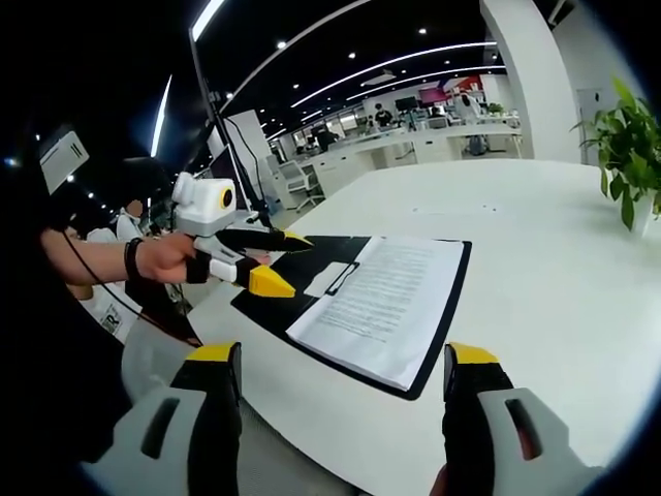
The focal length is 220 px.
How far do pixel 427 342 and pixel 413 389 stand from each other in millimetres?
63

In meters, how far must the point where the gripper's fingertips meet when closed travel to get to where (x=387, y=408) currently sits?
0.140

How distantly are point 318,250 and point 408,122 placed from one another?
567.0cm

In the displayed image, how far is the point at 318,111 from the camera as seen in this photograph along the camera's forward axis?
4.974m

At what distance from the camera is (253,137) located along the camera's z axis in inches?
159.54

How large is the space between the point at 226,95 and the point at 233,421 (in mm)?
4586

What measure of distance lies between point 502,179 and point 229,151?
0.898 metres

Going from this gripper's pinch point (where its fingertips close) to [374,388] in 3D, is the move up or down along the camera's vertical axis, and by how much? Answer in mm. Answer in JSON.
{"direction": "down", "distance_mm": 99}

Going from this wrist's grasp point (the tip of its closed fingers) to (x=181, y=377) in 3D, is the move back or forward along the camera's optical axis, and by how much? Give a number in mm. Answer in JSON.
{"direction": "back", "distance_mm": 40}

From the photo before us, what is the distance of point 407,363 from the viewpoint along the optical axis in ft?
0.741

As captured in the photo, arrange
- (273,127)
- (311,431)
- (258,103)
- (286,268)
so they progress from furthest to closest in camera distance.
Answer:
1. (273,127)
2. (258,103)
3. (286,268)
4. (311,431)

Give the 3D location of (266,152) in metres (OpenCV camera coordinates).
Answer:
(-1.559, -2.189, 4.241)

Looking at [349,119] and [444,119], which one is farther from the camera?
[349,119]

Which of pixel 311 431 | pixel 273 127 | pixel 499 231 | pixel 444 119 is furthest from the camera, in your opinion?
pixel 273 127

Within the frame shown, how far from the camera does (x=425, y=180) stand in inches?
30.78

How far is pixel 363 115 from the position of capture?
5024 mm

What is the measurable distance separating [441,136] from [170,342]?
255.9 cm

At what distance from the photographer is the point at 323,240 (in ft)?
2.036

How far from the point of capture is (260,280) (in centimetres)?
20.9

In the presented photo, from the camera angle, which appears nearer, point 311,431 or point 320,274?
point 311,431

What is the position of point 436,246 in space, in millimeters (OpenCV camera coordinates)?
(194, -12, 404)

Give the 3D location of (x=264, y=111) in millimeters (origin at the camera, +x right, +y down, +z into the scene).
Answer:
(-1866, -3594, 4481)

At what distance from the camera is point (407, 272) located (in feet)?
1.213

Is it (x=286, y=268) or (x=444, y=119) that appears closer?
(x=286, y=268)

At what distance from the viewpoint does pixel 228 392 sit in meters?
0.088

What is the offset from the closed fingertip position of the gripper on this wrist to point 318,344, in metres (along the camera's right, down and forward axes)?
(-0.033, 0.072, 0.172)

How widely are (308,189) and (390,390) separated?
131.49 inches
